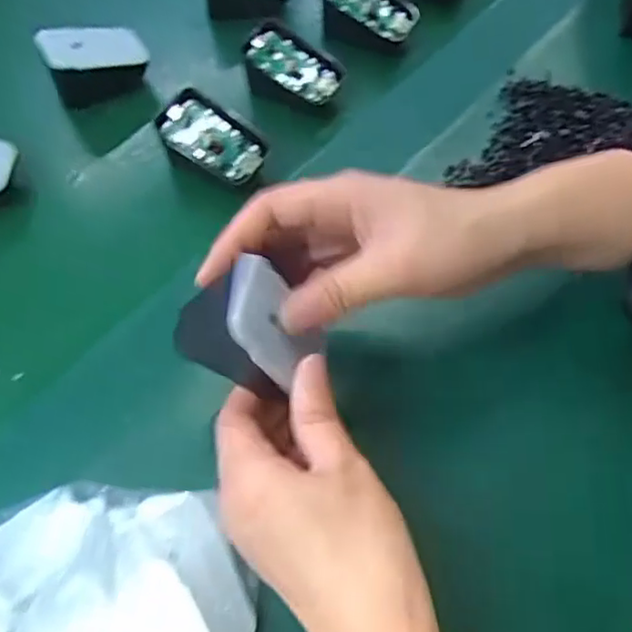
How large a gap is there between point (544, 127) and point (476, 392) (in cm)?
19.1

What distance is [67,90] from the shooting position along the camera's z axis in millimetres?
433

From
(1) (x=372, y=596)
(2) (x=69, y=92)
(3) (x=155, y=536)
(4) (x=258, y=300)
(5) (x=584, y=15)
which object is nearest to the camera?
(1) (x=372, y=596)

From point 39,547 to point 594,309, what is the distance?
1.018ft

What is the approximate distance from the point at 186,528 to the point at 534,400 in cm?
19.8

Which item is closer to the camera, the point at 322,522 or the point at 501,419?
the point at 322,522

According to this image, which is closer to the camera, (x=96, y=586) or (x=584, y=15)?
(x=96, y=586)

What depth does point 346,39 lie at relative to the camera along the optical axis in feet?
1.546

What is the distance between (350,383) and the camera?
1.171 ft

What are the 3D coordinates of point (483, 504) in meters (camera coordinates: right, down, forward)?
(0.089, 0.100, 0.345)

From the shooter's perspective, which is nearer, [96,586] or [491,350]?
[96,586]

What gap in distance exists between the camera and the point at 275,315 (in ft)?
0.904

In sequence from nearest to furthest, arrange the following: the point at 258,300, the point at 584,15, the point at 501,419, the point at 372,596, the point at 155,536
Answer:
the point at 372,596, the point at 258,300, the point at 155,536, the point at 501,419, the point at 584,15

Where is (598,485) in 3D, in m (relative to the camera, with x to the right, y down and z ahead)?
(0.148, 0.089, 0.339)

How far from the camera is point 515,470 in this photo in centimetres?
35.0

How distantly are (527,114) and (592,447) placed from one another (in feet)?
0.746

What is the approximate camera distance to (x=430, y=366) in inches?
14.38

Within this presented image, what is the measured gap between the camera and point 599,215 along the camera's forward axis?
0.301 metres

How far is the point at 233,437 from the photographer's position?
0.864 ft

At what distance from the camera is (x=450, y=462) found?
0.353m

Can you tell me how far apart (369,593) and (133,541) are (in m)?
0.121

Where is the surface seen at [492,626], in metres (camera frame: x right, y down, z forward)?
(0.083, 0.146, 0.305)

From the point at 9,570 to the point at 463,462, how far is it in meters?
0.225
